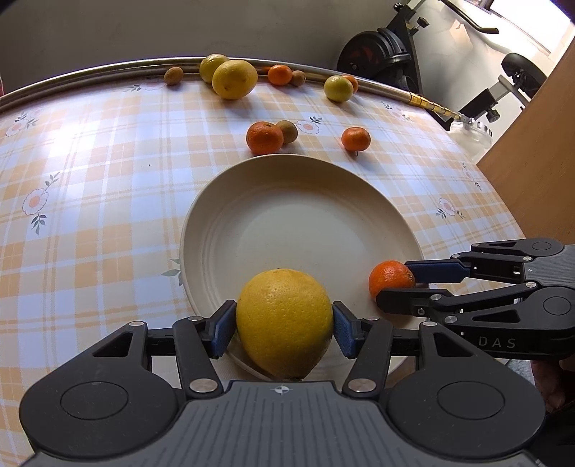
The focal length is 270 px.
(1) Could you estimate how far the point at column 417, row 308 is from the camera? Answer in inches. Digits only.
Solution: 6.0
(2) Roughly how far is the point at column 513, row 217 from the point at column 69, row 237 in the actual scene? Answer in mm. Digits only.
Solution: 689
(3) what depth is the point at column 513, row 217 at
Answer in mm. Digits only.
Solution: 400
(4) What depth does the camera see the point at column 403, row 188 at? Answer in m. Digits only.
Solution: 0.309
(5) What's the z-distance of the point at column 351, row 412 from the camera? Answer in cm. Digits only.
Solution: 5.0
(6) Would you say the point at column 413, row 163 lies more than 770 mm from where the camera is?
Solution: no
